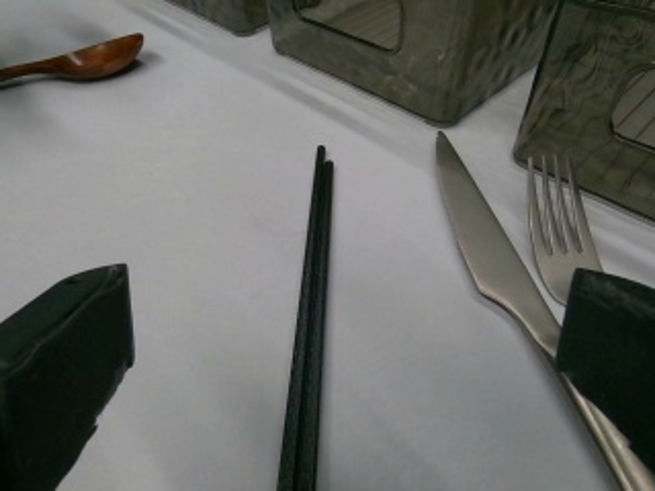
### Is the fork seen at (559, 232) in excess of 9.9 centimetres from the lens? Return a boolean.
true

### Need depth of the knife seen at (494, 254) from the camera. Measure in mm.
around 181 millimetres

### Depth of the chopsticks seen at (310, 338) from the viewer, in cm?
around 16.2 centimetres

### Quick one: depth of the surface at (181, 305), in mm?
around 175 millimetres

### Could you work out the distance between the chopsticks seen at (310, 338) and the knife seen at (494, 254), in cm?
around 8.1 centimetres

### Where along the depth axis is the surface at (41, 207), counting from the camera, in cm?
around 21.9 centimetres

